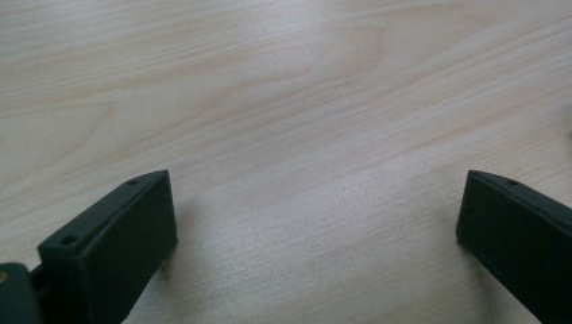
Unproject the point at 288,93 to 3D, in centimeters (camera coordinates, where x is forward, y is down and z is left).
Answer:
(12.6, -2.9, -0.1)

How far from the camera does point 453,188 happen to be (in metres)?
0.106

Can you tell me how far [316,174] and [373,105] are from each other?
41 millimetres

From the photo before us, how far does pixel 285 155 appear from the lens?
0.112 meters

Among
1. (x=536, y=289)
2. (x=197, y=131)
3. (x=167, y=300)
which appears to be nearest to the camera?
(x=536, y=289)

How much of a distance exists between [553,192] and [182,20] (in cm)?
17.5

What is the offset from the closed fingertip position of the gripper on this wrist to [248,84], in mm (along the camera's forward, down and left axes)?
(15, -42, 26)

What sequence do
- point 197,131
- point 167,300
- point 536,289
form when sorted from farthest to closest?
1. point 197,131
2. point 167,300
3. point 536,289

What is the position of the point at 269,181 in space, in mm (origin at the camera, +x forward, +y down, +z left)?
(108, 7, 6)

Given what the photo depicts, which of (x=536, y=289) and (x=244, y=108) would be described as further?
(x=244, y=108)

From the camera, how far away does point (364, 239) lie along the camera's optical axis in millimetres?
98

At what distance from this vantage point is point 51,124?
4.66 inches

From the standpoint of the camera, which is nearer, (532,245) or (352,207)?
(532,245)

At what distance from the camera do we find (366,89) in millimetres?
127

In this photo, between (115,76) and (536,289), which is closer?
(536,289)

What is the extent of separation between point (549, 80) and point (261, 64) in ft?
0.424

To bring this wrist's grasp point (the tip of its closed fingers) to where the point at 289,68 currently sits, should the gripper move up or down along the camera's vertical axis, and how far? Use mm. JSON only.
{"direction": "up", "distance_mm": 50}

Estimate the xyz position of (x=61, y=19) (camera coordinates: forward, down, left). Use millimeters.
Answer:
(147, -72, 114)

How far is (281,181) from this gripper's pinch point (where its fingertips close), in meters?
0.013

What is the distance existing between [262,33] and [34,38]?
110mm

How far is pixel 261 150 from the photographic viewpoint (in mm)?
113

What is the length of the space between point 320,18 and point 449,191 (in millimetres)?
102

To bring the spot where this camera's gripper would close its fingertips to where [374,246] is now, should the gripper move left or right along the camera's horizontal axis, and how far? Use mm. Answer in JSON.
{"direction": "right", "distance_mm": 20}

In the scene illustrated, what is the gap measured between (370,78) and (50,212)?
13.5 cm

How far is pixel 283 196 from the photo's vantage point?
4.13 inches

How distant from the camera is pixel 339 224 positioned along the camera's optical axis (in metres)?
0.100

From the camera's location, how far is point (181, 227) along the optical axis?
0.100 m
